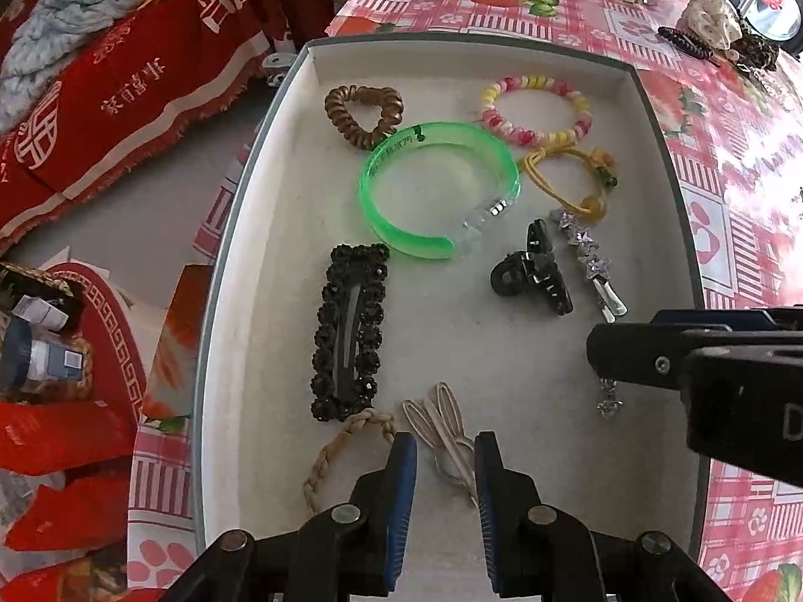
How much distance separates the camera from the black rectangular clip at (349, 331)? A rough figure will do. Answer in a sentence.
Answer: It's roughly 153 mm from the lens.
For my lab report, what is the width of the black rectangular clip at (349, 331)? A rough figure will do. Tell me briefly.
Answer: 28 mm, roughly.
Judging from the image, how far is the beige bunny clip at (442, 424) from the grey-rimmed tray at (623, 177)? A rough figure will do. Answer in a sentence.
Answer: They're about 163 mm apart.
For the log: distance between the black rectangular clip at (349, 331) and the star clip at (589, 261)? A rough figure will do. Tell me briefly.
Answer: Best guess: 112 mm.
